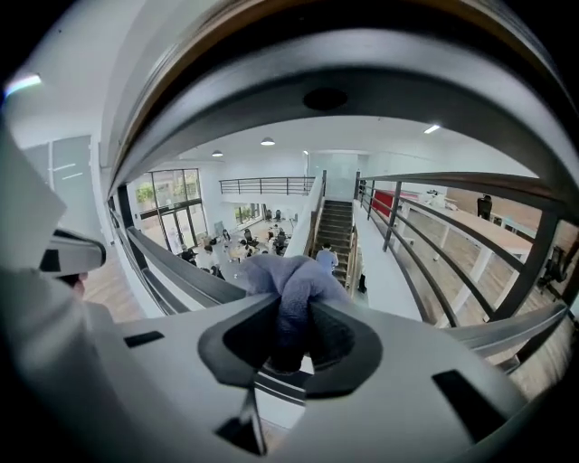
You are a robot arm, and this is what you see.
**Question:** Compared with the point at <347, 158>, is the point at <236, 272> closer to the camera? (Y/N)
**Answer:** Y

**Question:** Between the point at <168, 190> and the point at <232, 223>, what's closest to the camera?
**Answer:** the point at <168, 190>

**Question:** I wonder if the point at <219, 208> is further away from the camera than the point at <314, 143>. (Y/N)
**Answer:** Y

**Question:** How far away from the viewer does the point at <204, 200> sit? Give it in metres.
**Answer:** roughly 7.52 m

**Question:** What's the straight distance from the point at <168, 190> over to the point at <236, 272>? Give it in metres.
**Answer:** roughly 5.54 m

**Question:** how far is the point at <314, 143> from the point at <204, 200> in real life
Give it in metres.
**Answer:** roughly 6.96 m

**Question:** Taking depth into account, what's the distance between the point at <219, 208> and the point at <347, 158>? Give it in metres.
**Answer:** roughly 8.50 m

